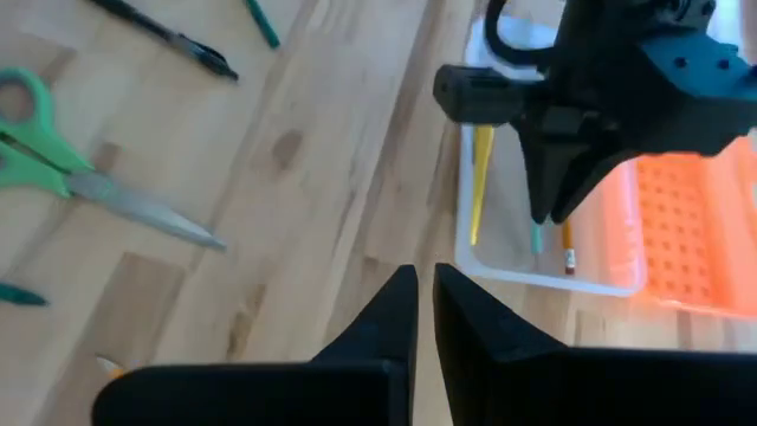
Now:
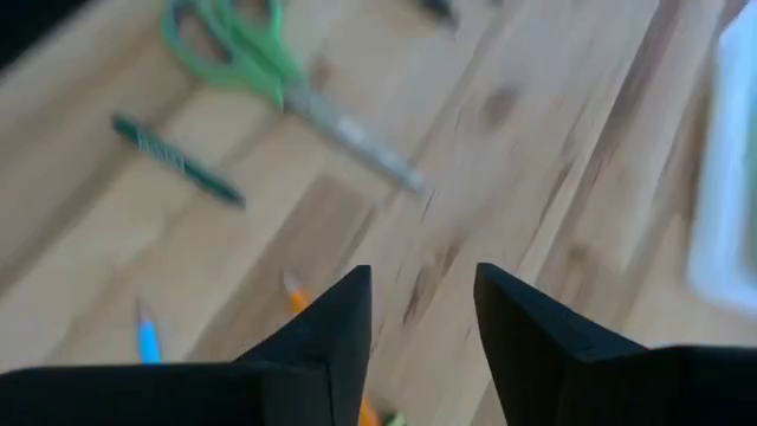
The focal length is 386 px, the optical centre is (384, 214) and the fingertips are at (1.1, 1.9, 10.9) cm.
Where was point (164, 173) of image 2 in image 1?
out of view
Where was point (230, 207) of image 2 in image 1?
[31, 309]
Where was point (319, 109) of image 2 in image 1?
[110, 193]
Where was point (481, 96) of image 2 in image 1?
[270, 143]
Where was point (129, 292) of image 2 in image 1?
out of view
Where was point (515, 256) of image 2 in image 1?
[318, 279]
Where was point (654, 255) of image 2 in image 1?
[432, 247]
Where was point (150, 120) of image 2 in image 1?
out of view
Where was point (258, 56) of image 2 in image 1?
[32, 154]
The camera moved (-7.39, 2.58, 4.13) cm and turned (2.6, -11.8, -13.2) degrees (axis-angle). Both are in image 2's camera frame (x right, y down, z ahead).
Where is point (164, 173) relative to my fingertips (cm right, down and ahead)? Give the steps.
Match in image 1: out of view, so can't triangulate
Depth: about 20.8 cm
Right of the camera: about -12.0 cm
Down from the camera: about -2.3 cm
From the fingertips = (right, down, depth) - fingertips = (-12.0, -2.3, 20.8) - (1.1, 1.9, 10.9) = (-13.1, -4.2, 9.9) cm
Between the fingers? no
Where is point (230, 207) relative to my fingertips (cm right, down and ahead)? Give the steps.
Match in image 1: (31, 309)
Lens distortion: small
With the camera's turn undone = (31, 309) rotated by (-2.6, 11.8, 13.2) degrees = (141, 249)
Shift in x = 141 - 230 = -89 px
Pixels from centre = 141 - 384 = -243 px
Depth = (focal length * move right - pixels from centre * move ahead) / shift = (386 * (-7.39) - (-243) * 4.13) / (-89) = (-2852.54 - (-1003.59)) / (-89) = -1848.95 / (-89) = 20.8 cm
Right of the camera = (x - centre x) * depth / focal length = (230 - 384) * 20.8 / 386 = -8.3 cm
Down from the camera = (y - centre y) * depth / focal length = (207 - 214) * 20.8 / 386 = -0.4 cm
From the fingertips = (right, down, depth) - fingertips = (-8.3, -0.4, 20.8) - (1.1, 1.9, 10.9) = (-9.4, -2.3, 9.9) cm
Between the fingers? no
